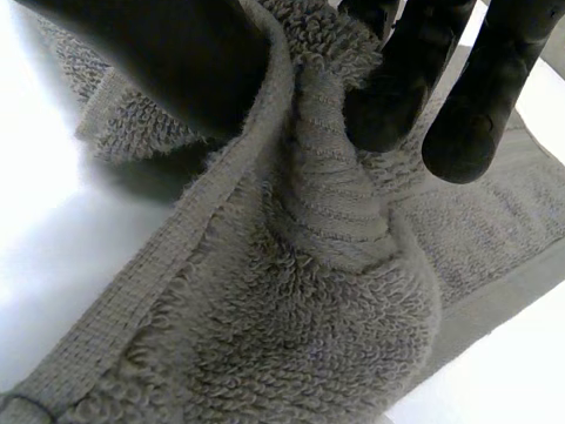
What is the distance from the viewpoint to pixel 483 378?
9.93 inches

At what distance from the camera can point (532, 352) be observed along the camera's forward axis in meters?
0.272

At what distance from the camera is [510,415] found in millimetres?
247

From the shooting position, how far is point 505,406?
24.9cm
